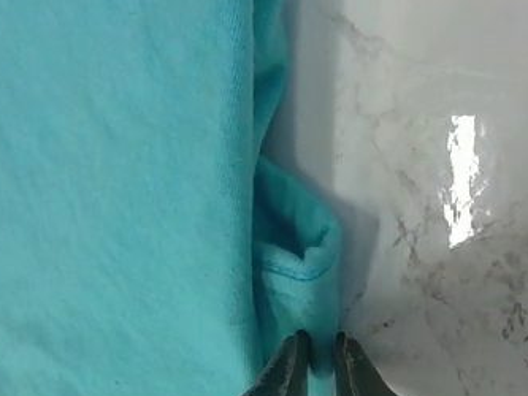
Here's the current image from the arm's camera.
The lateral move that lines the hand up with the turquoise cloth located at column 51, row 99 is 70 mm left.
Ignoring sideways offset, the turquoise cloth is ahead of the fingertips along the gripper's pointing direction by 58 mm.
